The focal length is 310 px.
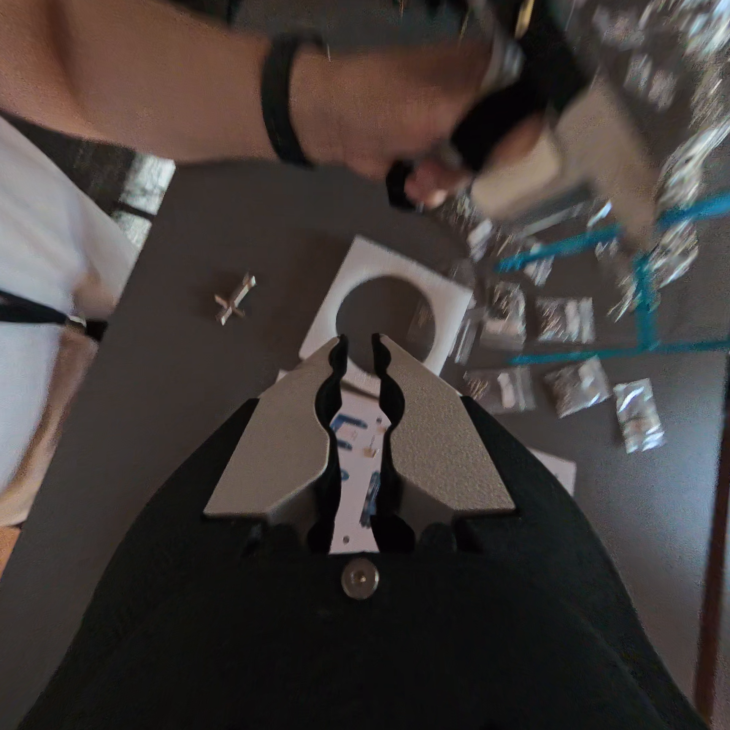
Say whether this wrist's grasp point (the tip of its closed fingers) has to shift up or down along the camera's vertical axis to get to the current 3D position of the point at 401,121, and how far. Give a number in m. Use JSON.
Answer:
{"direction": "up", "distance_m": 0.116}

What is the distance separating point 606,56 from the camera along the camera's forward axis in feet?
1.123

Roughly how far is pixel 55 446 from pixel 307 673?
328 millimetres

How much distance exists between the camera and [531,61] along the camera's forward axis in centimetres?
11.8

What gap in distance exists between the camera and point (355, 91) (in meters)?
0.166

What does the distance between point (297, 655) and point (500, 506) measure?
0.045 meters

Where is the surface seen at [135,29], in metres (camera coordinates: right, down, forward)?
(-0.152, -0.223, 0.203)

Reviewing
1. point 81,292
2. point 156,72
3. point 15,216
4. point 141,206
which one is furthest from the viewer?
point 141,206

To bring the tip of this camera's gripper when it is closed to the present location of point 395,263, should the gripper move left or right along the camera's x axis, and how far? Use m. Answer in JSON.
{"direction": "right", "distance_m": 0.029}

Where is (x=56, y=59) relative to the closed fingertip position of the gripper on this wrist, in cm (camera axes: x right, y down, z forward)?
(-21.8, -20.4, 6.5)

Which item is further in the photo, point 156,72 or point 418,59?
point 156,72

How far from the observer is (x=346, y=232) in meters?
0.282

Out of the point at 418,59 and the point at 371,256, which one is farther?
the point at 371,256

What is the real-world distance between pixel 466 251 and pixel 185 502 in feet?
0.990

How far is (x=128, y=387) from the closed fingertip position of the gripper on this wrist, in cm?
20.8

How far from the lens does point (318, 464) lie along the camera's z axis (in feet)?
0.244

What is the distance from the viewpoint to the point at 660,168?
336 mm

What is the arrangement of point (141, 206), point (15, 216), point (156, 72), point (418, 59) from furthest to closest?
point (141, 206) → point (15, 216) → point (156, 72) → point (418, 59)

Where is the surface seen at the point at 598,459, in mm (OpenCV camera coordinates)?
(222, 89, 291)

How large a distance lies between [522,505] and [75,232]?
0.387 meters

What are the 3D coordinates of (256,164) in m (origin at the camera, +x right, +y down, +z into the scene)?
(-0.098, -0.181, 0.277)

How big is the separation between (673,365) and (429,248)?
28.0cm

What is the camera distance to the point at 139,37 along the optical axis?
204 mm

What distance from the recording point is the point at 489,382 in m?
0.285

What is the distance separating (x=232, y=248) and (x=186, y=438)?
6.43 inches

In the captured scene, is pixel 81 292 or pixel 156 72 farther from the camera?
pixel 81 292

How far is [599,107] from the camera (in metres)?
0.114
